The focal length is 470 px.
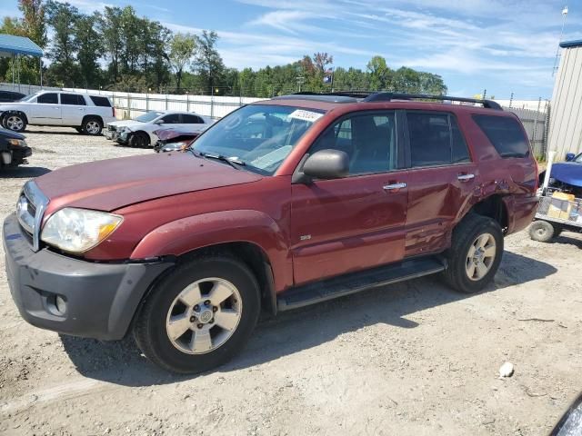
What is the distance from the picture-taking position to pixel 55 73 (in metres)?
79.2

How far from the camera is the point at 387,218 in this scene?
3.87 m

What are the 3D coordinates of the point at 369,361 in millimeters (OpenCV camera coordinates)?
(575, 1053, 3410)

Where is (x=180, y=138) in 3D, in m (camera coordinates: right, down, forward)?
(-3.60, -2.60, 15.23)

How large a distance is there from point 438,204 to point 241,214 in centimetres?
208

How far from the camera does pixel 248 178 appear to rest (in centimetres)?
324

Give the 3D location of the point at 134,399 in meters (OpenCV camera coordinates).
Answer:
(-0.96, 1.11, 2.85)

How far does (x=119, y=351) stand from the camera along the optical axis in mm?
3338

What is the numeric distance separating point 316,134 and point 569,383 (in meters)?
2.55

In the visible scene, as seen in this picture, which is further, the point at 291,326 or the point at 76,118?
the point at 76,118

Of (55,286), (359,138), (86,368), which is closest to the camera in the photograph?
(55,286)

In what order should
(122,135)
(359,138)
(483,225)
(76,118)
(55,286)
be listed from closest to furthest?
(55,286) < (359,138) < (483,225) < (122,135) < (76,118)

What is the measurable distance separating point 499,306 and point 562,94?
1463cm

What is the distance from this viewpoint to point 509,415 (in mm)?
2926

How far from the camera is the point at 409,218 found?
4.04m

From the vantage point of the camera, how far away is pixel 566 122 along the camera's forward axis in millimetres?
16062

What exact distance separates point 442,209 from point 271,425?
255cm

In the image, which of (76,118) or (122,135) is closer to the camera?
(122,135)

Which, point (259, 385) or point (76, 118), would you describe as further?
point (76, 118)

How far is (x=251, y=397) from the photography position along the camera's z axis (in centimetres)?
293

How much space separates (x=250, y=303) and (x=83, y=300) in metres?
1.07

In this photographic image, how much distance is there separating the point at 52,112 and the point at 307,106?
18216 millimetres

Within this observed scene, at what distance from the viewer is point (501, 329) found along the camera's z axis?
4094 mm
